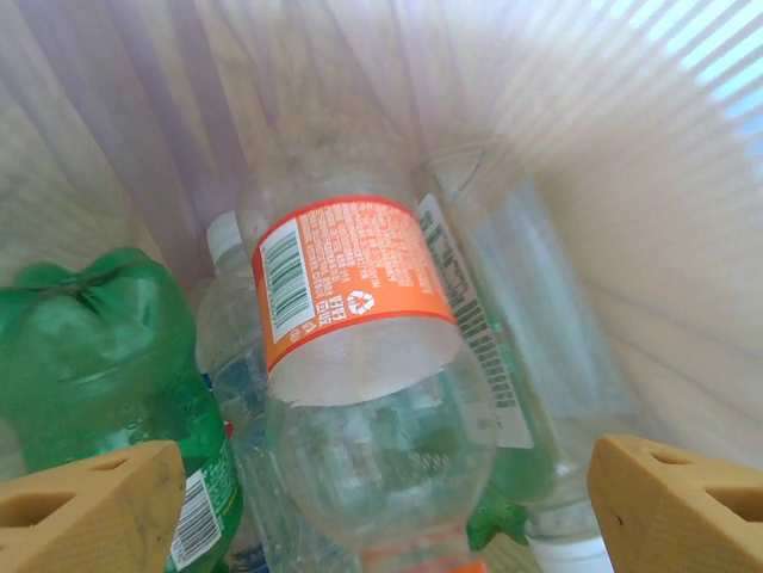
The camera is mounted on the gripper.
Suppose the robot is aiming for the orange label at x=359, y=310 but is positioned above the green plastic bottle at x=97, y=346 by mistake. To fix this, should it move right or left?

right

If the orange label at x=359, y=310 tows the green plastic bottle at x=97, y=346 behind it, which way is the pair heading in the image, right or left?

right

